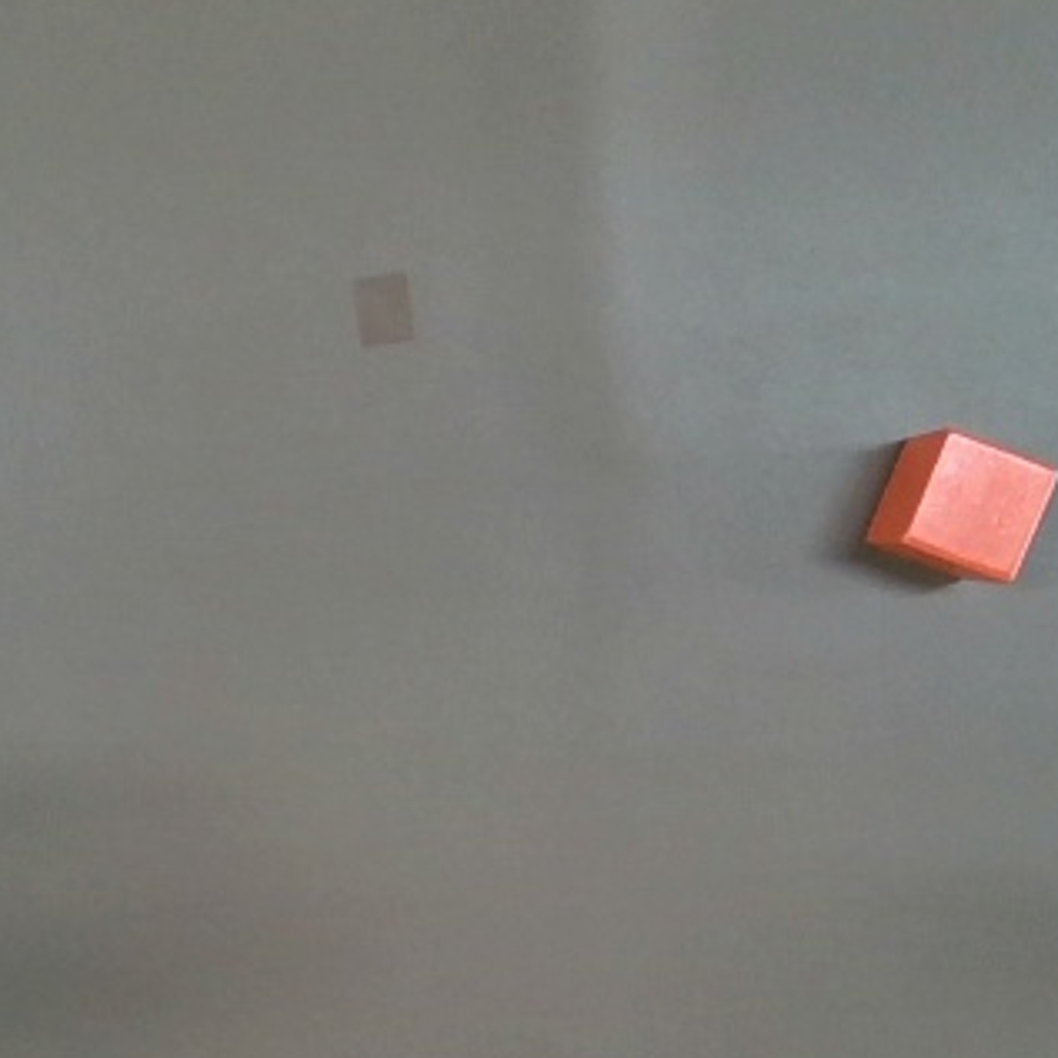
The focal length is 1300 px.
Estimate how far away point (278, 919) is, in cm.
59.9
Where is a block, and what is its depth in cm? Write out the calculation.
Location: (966, 502)
Endpoints: (891, 478), (1034, 534)
Span in the image = √((1034 − 891)² + (534 − 478)²) = 154 px
Physical span ≈ 6.0 cm
Depth = focal length × physical span ÷ span in the image = 1300 × 6.0 ÷ 154 = 50.6 cm
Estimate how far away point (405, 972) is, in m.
0.60
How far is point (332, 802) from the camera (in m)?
0.59
